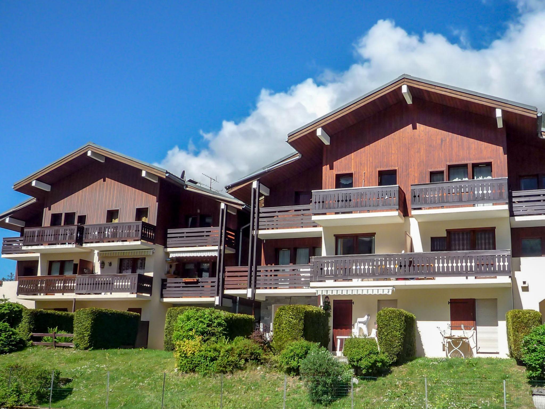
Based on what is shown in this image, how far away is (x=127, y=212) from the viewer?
37031mm

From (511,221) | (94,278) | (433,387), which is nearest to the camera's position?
(433,387)

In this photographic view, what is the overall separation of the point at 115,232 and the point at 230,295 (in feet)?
23.9

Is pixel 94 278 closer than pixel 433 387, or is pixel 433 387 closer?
pixel 433 387

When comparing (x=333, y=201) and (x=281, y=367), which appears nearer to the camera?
(x=281, y=367)

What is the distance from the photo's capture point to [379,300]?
2959 cm

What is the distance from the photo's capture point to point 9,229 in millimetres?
42781

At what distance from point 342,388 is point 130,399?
7.68 metres

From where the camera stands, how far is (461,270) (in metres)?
27.0

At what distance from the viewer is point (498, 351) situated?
27109 mm

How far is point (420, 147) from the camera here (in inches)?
1191

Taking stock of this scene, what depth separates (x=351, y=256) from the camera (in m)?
29.0

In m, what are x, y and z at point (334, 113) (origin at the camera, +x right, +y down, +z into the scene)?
(2.92, -4.32, 30.80)

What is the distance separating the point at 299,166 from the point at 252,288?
6742mm

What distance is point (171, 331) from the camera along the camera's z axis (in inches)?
1198

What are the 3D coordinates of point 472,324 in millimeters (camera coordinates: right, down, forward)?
(8537, 5100, 27781)

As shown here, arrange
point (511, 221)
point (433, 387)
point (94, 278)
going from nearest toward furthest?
point (433, 387)
point (511, 221)
point (94, 278)

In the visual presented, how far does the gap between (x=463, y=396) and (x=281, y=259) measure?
14687mm

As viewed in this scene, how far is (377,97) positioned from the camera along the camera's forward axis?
1188 inches

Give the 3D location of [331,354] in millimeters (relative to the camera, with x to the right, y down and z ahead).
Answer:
(2130, 5444, 23656)

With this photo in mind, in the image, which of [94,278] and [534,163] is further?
[94,278]

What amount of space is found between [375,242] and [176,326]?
9867 mm

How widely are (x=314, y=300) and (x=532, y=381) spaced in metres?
12.9
